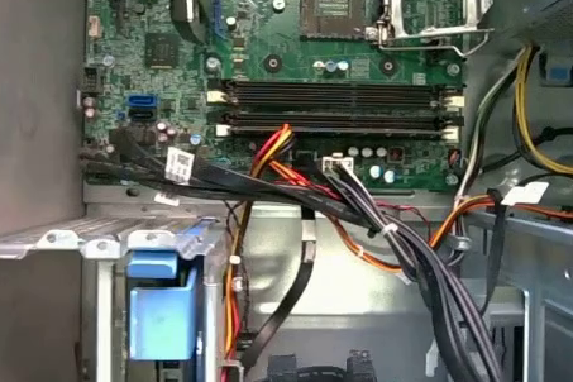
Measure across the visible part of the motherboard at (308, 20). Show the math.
Physical size ≈ 24.1 cm
Endpoints: (89, 12), (473, 27)
Apparent size = √((473 - 89)² + (27 - 12)²) = 384 px
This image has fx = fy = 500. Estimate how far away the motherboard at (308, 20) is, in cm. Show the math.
Depth = focal length · physical size / apparent size = 500 · 24.1 / 384 = 31.4 cm
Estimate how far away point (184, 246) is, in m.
0.191
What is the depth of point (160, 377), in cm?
18.7
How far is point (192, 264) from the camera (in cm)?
19.9
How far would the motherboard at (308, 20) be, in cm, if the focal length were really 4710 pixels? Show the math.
Depth = focal length · physical size / apparent size = 4710 · 24.1 / 384 = 295.6 cm
